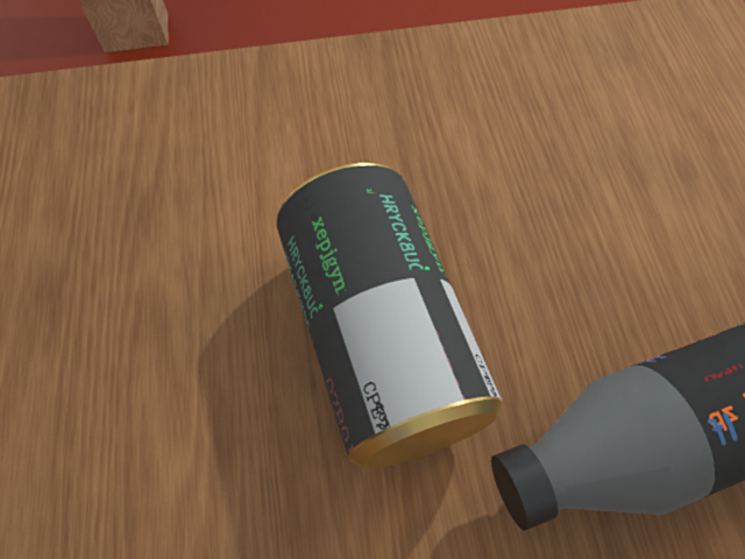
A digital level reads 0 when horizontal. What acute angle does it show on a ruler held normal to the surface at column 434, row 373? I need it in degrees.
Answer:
80°
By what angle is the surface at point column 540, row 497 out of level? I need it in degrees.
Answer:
26°
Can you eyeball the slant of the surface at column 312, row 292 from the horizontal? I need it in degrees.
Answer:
56°
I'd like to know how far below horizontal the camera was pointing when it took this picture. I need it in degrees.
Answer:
63°
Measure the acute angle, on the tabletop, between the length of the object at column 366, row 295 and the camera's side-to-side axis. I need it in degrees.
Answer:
71°
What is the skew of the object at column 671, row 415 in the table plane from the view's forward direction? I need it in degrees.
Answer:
70°
